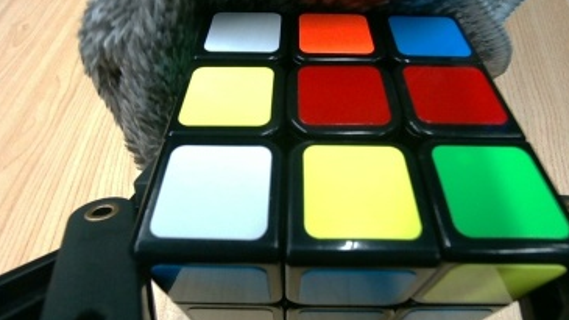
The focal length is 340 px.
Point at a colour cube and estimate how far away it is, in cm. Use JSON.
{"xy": [356, 217], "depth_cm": 5.8}
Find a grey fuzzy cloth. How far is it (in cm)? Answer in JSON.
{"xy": [150, 0], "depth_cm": 8.2}
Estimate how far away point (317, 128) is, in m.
0.069
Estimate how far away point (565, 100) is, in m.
0.182
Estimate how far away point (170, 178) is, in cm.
6.3
